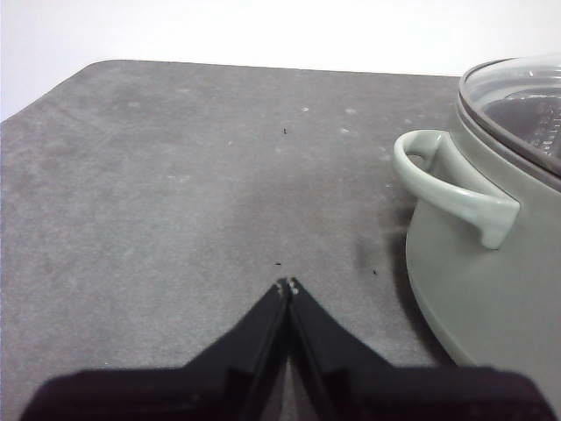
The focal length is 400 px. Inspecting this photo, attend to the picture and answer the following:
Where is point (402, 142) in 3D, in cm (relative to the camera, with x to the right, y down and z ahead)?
(5.9, -3.5, 20.3)

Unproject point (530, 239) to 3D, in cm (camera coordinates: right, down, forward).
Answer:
(9.7, 1.1, 15.9)

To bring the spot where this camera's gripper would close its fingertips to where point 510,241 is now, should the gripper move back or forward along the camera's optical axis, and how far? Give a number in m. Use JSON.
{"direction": "forward", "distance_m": 0.034}

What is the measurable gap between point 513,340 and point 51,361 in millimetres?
242

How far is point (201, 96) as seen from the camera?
1.942 ft

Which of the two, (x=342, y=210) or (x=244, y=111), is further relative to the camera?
(x=244, y=111)

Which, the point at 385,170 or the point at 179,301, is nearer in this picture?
the point at 179,301

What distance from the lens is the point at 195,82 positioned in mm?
644

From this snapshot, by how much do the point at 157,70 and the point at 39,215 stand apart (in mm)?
426

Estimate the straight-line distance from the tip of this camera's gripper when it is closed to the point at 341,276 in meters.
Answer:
0.172

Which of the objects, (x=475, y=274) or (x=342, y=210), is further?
(x=342, y=210)

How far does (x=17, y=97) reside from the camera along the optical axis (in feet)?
2.527

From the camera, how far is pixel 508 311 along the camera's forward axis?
17.4cm

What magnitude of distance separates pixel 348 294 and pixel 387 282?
1.32 inches

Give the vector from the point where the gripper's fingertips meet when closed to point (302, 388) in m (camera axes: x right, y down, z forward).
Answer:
(0.004, 0.016, -0.037)

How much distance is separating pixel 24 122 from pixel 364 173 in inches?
16.25

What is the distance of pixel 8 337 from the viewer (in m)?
0.240

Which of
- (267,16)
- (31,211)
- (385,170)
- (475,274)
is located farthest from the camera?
(267,16)

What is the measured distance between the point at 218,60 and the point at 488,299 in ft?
2.215

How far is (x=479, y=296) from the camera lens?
0.188 m

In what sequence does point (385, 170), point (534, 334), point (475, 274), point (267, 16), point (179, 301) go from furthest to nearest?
1. point (267, 16)
2. point (385, 170)
3. point (179, 301)
4. point (475, 274)
5. point (534, 334)

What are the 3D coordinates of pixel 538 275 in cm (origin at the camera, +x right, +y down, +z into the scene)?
(9.9, 2.6, 15.8)

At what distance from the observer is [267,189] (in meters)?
0.393

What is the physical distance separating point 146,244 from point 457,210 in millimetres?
236

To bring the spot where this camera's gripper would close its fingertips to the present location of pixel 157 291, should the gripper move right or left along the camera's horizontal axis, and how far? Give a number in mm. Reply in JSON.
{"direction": "left", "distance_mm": 90}

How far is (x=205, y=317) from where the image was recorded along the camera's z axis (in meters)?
0.261

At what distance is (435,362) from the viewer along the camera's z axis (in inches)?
9.56
